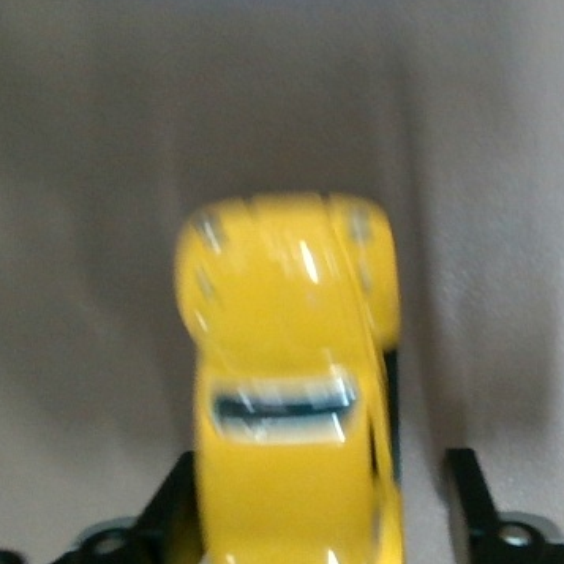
sensor-to-yellow beetle car at x=293, y=405 distance: 0.115 meters
lateral gap from the jaws to the yellow beetle car at x=293, y=405: 0.004 meters to the left
Tool tip up/down in camera frame to the yellow beetle car at x=293, y=405: up
